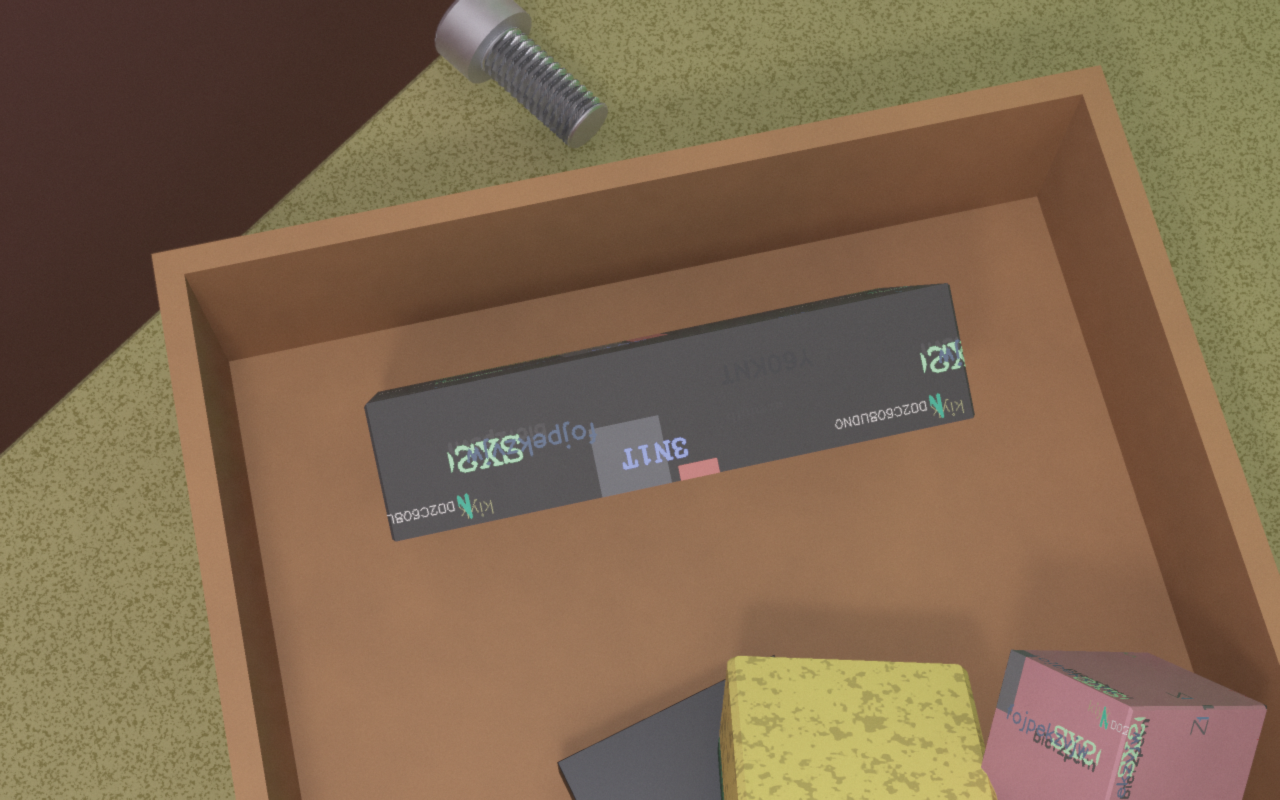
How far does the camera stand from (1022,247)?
67.5cm

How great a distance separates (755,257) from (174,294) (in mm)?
199

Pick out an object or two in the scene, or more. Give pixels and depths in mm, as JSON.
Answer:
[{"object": "bolt", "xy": [518, 66], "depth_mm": 676}]

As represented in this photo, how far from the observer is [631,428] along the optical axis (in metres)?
0.56

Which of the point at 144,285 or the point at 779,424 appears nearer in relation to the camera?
the point at 779,424

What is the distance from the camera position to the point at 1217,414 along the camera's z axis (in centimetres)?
57.8

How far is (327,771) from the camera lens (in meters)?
0.61

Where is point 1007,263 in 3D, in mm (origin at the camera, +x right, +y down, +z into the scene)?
(126, -47, 673)

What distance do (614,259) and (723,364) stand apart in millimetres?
106

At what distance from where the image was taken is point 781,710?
0.56 metres

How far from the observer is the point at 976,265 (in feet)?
2.21

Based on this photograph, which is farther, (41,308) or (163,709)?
(41,308)

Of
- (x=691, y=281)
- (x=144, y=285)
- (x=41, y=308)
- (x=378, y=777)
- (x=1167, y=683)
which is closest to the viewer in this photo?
(x=1167, y=683)

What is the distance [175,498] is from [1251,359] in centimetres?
36.3

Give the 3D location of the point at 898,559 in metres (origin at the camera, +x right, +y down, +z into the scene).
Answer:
(0.084, 0.052, 0.636)

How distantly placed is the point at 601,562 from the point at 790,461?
7.1cm

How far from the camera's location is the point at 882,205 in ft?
2.16

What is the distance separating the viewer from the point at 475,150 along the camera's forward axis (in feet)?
2.26
